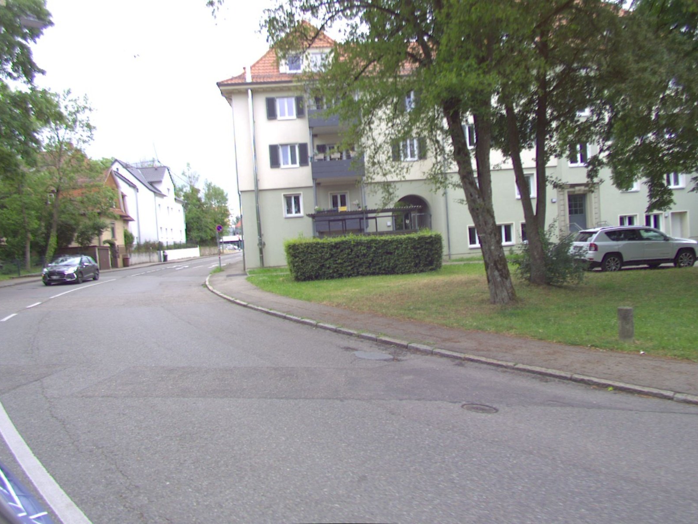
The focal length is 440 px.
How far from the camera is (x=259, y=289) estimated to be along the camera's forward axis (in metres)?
17.5

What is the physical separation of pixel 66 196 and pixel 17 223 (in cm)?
543

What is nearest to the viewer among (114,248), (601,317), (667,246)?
(601,317)

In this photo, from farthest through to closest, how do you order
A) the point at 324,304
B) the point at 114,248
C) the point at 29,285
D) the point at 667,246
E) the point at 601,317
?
the point at 114,248
the point at 29,285
the point at 667,246
the point at 324,304
the point at 601,317

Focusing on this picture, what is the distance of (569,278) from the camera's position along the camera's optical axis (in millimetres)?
11898

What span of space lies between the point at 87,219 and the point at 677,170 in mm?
39482

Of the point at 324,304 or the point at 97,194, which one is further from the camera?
the point at 97,194

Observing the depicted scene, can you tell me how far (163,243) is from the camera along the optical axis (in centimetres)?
5774

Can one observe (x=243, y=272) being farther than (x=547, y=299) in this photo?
Yes

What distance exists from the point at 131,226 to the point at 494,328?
5459cm

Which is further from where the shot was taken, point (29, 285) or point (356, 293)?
point (29, 285)

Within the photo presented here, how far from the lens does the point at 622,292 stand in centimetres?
1118

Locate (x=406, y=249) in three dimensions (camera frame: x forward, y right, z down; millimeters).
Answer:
(17842, 2376, -485)

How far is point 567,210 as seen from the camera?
84.6 ft

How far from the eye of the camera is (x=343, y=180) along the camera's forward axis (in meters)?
26.1

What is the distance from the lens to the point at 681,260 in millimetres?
15359

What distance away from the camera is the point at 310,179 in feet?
88.4

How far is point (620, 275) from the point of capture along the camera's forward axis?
46.2 feet

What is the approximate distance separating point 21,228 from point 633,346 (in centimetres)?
4189

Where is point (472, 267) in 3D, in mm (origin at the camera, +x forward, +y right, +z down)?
(20328, 5773, 224)

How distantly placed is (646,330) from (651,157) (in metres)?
10.6

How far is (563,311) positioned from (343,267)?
967 cm

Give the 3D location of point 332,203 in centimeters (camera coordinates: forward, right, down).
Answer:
(2738, -107, -358)
